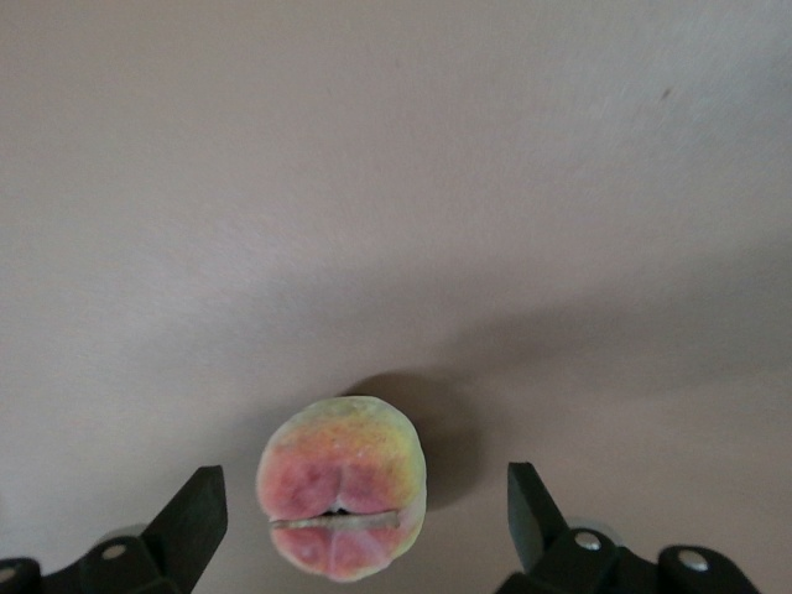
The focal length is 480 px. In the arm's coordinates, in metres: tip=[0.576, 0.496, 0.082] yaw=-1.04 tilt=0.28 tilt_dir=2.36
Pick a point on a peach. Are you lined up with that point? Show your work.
Peach: at (340, 488)
Spot straight below the gripper: (417, 390)
Gap right in the picture ≈ -0.018 m
Gap up in the picture ≈ -0.022 m
Picture right, in the arm's axes = (cos(yaw), sin(yaw)) = (cos(-1.04), sin(-1.04)) = (0.506, -0.862)
Picture up, in the arm's axes = (-sin(yaw), cos(yaw)) = (0.862, 0.506)
Move = gap right × picture right + gap up × picture up = -0.018 × (0.506, -0.862) + (-0.022) × (0.862, 0.506) = (-0.028, 0.004) m
Target = tip + move = (0.576, 0.496) + (-0.028, 0.004) = (0.548, 0.500) m
Distance to move = √((-0.028)² + 0.004²) = 0.028 m
Lined up (within 0.02 m)? 0.028 ≥ 0.02, so no
